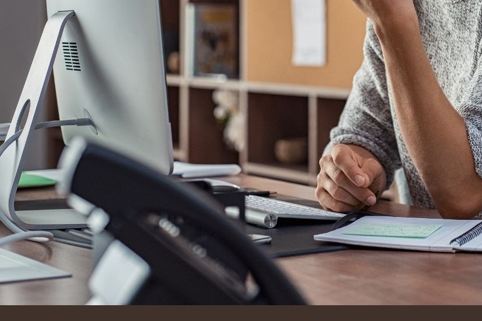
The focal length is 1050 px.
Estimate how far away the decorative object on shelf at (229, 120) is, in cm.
402.3
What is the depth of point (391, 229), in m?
1.178
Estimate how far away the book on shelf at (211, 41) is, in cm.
418.8
